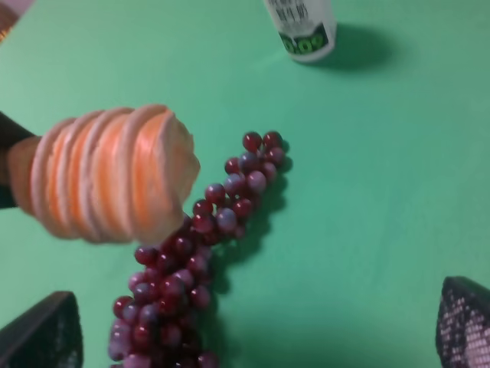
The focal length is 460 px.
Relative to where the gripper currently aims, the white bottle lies 5.6 centimeters right and 4.6 centimeters up.
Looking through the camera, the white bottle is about 46.0 centimeters away.
